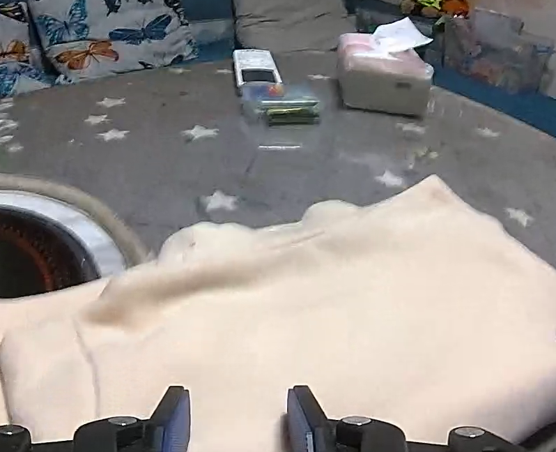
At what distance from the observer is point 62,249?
273 millimetres

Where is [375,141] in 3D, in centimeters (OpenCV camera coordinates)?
(8.4, -7.3, 43.4)

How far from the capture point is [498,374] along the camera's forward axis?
17.5 cm

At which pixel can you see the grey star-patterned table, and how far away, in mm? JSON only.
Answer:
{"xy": [166, 160], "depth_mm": 369}

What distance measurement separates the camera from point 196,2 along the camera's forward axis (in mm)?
2071

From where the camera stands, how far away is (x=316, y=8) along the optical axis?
2293mm

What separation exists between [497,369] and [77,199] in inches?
10.33

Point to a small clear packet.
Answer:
(281, 108)

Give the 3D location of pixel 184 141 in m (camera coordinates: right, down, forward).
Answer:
(-0.072, -0.067, 0.401)

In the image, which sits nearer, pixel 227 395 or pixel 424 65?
pixel 227 395

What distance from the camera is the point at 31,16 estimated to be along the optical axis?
1.68 metres

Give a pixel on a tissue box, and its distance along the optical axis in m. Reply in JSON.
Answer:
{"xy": [380, 79], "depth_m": 0.484}

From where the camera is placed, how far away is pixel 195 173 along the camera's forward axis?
35.4 centimetres

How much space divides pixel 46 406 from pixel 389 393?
0.12 m

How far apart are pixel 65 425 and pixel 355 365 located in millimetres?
101

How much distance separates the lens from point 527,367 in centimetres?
18.0

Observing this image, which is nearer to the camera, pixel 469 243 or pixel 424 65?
pixel 469 243

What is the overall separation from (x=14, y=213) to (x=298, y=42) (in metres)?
2.07

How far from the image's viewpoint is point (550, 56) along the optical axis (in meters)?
1.93

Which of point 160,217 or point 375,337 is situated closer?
point 375,337

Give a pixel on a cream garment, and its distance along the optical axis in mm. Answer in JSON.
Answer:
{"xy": [304, 299], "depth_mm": 214}
